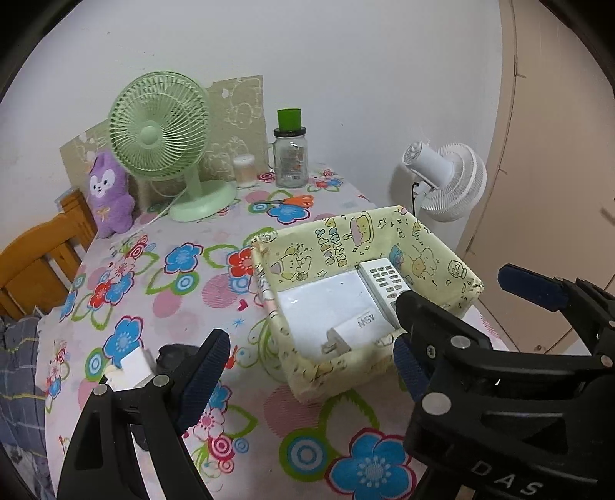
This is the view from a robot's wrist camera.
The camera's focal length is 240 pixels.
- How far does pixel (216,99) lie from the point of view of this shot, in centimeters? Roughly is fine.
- Roughly 43 cm
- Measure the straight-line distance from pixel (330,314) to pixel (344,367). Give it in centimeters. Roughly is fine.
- Roughly 14 cm
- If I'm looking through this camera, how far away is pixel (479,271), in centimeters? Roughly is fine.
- Roughly 109 cm
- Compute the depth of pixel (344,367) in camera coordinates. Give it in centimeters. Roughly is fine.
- Roughly 14 cm
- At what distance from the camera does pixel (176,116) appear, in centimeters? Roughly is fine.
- Roughly 27 cm
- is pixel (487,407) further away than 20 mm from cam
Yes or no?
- Yes
